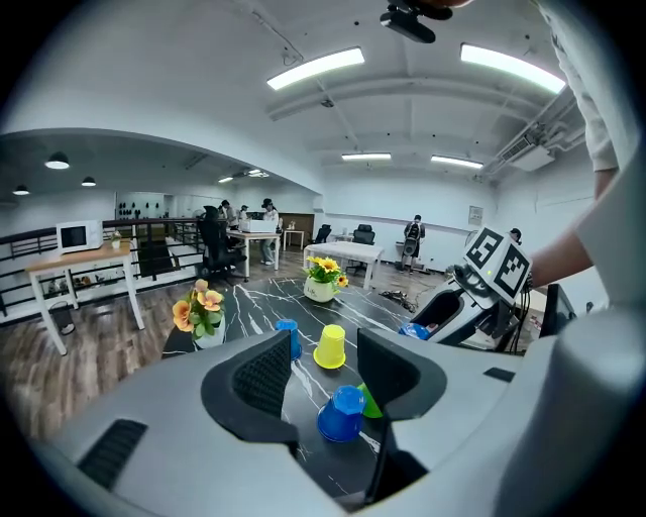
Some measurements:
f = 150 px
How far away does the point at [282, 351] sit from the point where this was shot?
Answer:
8.0 cm
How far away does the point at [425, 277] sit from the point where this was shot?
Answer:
398.2 cm
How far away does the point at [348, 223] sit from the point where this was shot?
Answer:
551.1 cm
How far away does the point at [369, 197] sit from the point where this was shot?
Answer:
499.8 cm
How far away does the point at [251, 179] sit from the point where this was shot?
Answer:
573.8 cm
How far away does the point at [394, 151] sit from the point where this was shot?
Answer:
374.8 cm
